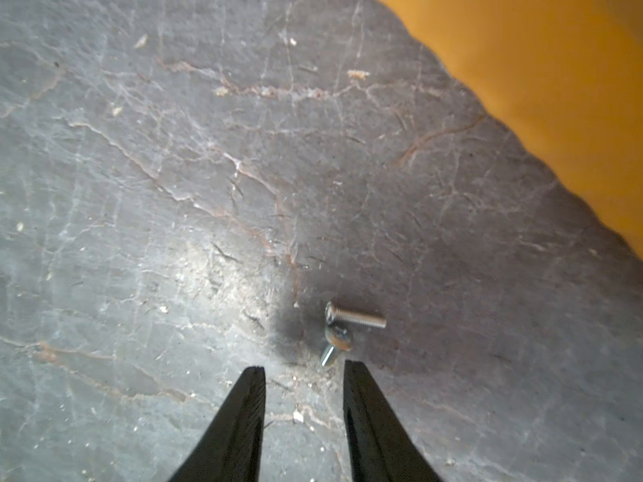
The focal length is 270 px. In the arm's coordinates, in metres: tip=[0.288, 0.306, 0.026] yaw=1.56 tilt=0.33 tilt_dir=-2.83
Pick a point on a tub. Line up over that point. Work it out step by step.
Tub: pixel (593, 125)
Going straight down, the gripper lands at: (310, 359)
Gap right in the image ≈ 0.088 m
Gap up in the image ≈ 0.083 m
Image right, in the arm's axes = (cos(yaw), sin(yaw)) = (cos(1.56), sin(1.56)) = (0.011, 1.000)
Image up, in the arm's axes = (-sin(yaw), cos(yaw)) = (-1.000, 0.011)
Move = gap right * image right + gap up * image up = 0.088 * (0.011, 1.000) + 0.083 * (-1.000, 0.011) = (-0.082, 0.089) m
Goal = tip + move = (0.288, 0.306) + (-0.082, 0.089) = (0.206, 0.395) m
Distance to move = sqrt((-0.082)^2 + 0.089^2) = 0.121 m
Lined up before the move (within 0.02 m)? 0.121 >= 0.02, so no
